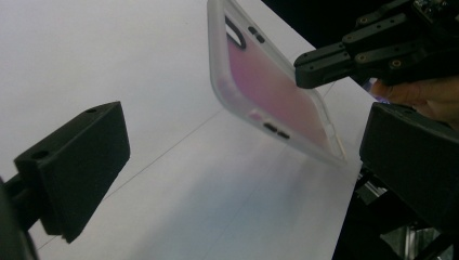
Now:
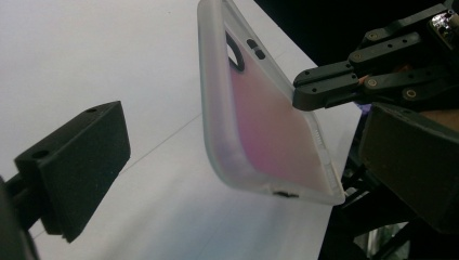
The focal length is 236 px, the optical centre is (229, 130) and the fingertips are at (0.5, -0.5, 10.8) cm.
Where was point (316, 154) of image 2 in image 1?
[322, 129]
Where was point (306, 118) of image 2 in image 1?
[312, 99]
